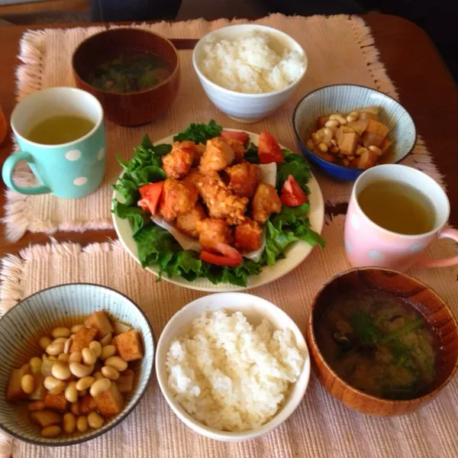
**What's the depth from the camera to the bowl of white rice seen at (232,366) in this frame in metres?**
0.645 m

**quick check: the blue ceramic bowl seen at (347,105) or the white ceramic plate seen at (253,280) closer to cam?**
the white ceramic plate

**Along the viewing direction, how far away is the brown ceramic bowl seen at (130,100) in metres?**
0.785 m

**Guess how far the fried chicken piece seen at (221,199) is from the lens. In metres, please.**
0.708 m

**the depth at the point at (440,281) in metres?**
0.736 m

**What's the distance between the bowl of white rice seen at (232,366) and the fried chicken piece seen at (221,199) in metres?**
0.157 m

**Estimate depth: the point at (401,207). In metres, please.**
0.711 m

